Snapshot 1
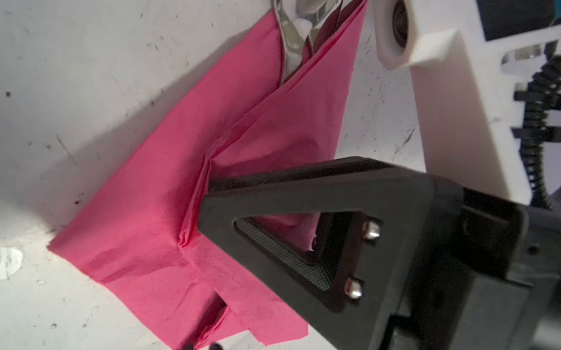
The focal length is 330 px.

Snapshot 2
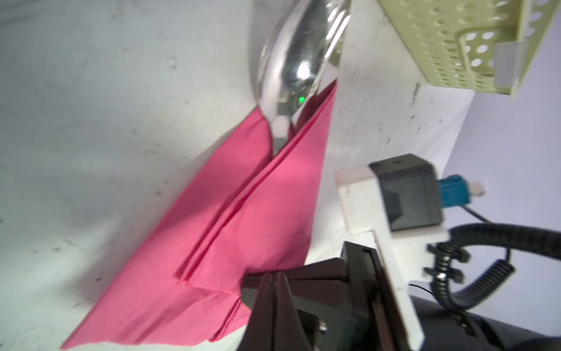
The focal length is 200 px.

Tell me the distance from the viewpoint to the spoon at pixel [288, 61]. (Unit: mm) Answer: 101 mm
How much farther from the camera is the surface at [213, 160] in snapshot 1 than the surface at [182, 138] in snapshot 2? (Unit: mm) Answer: 49 mm
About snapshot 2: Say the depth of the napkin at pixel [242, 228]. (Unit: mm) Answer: 133 mm
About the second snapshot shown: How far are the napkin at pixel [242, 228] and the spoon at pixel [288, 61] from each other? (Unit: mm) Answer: 98 mm
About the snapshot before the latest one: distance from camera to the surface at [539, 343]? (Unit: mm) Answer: 135 mm
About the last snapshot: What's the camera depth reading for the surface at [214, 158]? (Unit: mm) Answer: 108 mm
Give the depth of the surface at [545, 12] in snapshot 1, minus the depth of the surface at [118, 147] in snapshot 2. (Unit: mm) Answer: 49 mm
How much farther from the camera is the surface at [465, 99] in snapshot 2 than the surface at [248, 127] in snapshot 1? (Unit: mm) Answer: 262 mm
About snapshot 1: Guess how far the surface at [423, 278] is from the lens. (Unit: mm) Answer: 125 mm
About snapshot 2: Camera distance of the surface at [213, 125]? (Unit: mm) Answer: 104 mm
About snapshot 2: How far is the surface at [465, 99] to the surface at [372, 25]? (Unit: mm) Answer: 412 mm
